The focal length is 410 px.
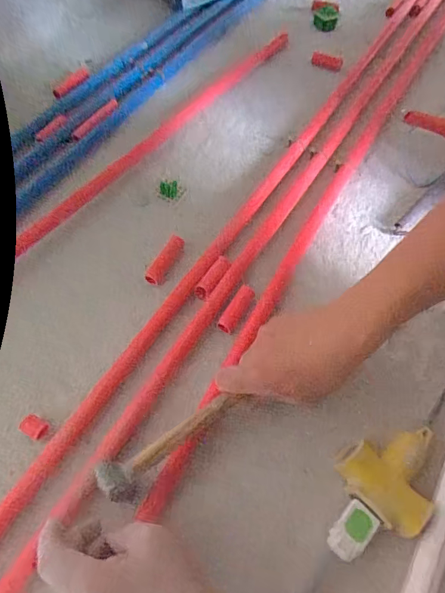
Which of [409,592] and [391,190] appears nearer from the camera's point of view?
[409,592]

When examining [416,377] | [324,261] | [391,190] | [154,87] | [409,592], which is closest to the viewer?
[409,592]

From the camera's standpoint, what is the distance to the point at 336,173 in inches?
23.99

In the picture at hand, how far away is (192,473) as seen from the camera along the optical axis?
416 mm

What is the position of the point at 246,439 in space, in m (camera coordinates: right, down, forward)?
(0.026, 0.153, 0.432)

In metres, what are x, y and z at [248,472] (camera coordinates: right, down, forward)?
(0.027, 0.182, 0.423)

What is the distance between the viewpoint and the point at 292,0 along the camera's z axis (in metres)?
0.901

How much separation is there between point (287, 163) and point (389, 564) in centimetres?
51.1

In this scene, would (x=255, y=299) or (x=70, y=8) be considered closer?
(x=255, y=299)

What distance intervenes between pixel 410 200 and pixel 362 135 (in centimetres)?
13.5

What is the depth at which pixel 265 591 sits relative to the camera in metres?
0.371

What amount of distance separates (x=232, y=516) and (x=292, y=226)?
35.9cm

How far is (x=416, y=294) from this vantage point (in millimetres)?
360

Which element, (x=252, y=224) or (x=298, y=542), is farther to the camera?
(x=252, y=224)

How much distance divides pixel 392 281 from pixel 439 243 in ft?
0.166

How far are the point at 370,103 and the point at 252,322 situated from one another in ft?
1.475

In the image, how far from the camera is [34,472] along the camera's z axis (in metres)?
0.404

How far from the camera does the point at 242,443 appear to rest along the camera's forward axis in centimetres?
43.1

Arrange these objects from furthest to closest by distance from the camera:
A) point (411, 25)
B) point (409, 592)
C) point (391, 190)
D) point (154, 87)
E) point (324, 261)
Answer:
1. point (411, 25)
2. point (154, 87)
3. point (391, 190)
4. point (324, 261)
5. point (409, 592)

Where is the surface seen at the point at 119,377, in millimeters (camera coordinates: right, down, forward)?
(-113, 89, 447)

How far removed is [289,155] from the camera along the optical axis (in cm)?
62.0

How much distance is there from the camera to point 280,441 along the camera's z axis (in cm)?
43.3

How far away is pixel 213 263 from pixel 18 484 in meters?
0.314
